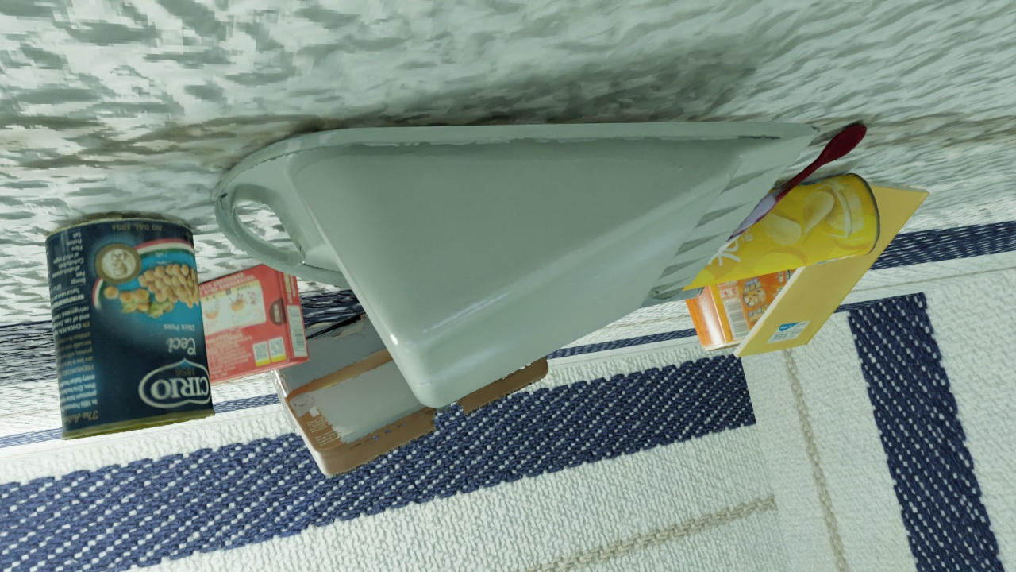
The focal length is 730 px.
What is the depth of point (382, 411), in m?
0.554
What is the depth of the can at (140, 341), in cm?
40.3
